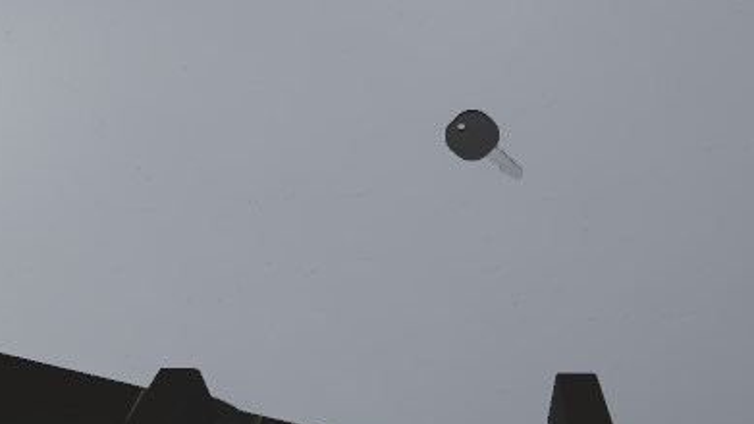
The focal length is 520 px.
the key side-to-side offset from the fingertips	Right 3.0 centimeters.
the surface at (49, 222) left/right from fingers	Left 20.0 centimeters.
left or right from the gripper to the surface at (342, 228)	Left.
